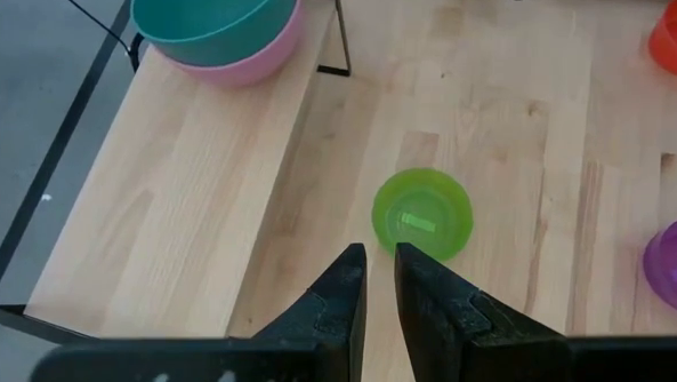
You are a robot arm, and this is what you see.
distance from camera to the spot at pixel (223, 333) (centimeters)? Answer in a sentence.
In camera coordinates, the spot at pixel (223, 333) has a depth of 32.3 cm.
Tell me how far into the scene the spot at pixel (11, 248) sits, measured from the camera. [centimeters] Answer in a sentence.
In camera coordinates, the spot at pixel (11, 248) has a depth of 145.1 cm.
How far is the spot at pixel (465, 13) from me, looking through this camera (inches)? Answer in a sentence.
The camera sees the spot at pixel (465, 13) at a depth of 21.9 in.
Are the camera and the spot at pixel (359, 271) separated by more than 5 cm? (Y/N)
Y.
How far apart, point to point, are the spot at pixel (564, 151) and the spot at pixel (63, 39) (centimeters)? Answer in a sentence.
The straight-line distance between the spot at pixel (564, 151) and the spot at pixel (63, 39) is 210.2 cm.
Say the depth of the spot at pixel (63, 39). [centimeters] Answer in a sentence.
The z-distance from the camera to the spot at pixel (63, 39) is 172.9 cm.
